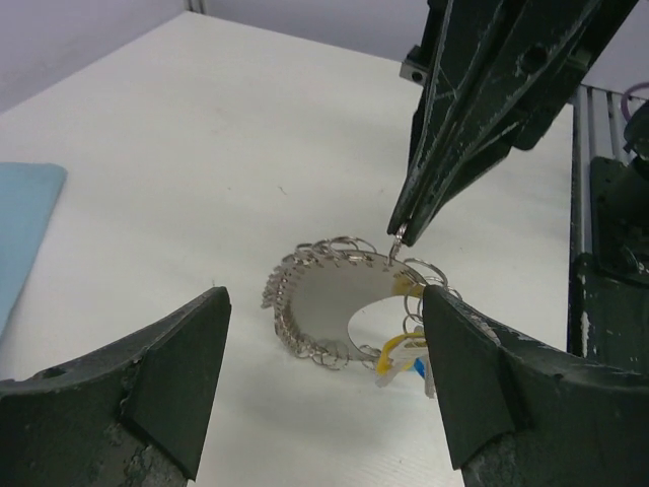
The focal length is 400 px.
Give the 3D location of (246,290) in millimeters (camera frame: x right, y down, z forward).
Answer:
(-75, 43, 352)

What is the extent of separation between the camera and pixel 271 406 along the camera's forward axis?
0.950ft

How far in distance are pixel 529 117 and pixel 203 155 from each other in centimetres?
38.3

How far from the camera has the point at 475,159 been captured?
185 mm

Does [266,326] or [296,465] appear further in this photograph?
[266,326]

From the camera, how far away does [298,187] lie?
0.445m

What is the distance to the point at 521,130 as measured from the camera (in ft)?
0.597

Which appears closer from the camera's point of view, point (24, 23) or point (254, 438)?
point (254, 438)

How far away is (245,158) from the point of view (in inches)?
18.60

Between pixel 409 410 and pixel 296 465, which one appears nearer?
pixel 296 465

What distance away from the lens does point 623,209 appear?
0.412 m

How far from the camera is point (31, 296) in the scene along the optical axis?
1.102 feet

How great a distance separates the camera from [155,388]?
0.085m

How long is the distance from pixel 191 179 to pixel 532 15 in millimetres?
386

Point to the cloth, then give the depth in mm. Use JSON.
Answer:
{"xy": [20, 233], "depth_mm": 365}

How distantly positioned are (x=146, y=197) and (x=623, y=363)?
0.475m

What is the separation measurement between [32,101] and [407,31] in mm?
585

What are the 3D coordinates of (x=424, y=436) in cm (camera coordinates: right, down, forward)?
(6.7, 13.9, 28.2)
